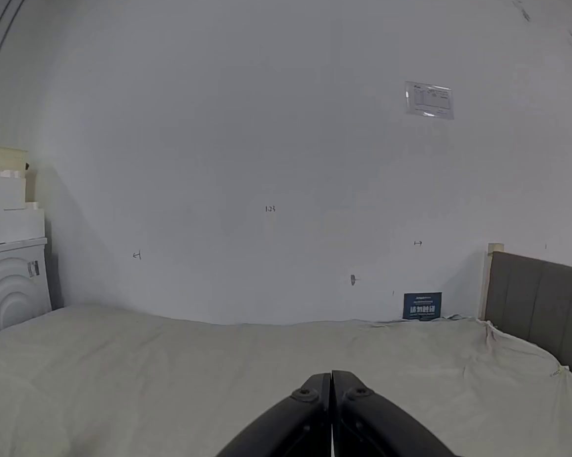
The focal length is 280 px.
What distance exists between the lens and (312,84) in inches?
43.10

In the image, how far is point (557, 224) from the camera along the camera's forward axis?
3.130 feet

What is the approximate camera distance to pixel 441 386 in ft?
1.73

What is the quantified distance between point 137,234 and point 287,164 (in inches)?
29.68

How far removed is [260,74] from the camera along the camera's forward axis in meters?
1.12

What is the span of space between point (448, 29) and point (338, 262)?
127.9 centimetres

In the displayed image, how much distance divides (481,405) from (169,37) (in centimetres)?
187.9

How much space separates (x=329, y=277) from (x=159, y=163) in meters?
0.90

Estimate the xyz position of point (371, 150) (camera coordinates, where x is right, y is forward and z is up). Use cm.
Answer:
(33.7, 107.5, 32.4)

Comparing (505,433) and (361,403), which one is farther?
(505,433)

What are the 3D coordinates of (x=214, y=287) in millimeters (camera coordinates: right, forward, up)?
(-308, 1159, -244)

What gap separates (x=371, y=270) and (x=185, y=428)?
88.0 centimetres

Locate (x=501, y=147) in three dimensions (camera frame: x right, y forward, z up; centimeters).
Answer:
(96.9, 99.5, 40.4)

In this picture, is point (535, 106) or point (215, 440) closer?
point (215, 440)

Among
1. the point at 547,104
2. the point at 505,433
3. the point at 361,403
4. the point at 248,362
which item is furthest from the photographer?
the point at 547,104

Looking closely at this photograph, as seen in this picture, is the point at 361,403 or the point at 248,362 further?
the point at 248,362

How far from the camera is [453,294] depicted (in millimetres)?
1041

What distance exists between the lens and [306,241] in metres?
1.11

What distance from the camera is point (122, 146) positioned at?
120.8cm

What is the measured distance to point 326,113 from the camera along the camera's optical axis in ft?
3.58

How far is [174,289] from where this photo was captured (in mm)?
1184

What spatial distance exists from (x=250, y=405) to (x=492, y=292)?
976 millimetres

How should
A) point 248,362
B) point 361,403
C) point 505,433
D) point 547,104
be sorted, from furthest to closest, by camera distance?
point 547,104 > point 248,362 > point 505,433 > point 361,403
